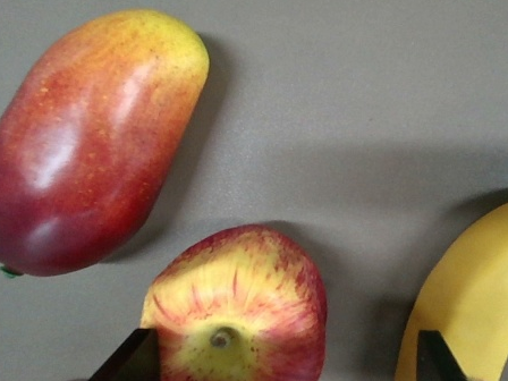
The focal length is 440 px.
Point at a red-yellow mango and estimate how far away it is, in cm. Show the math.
Pixel: (85, 138)
Opposite edges: (21, 272), (152, 10)
Apparent size = √((152 - 21)² + (272 - 10)²) = 293 px
Physical size ≈ 11.4 cm
Distance = focal length · physical size / apparent size = 440 · 11.4 / 293 = 17.1 cm
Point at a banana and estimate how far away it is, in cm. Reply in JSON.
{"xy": [505, 297], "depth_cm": 16.4}
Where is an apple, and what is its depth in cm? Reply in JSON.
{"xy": [238, 329], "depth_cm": 14.7}
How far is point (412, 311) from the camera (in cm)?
19.6
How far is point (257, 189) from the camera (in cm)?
20.7
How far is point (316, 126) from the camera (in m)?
0.204
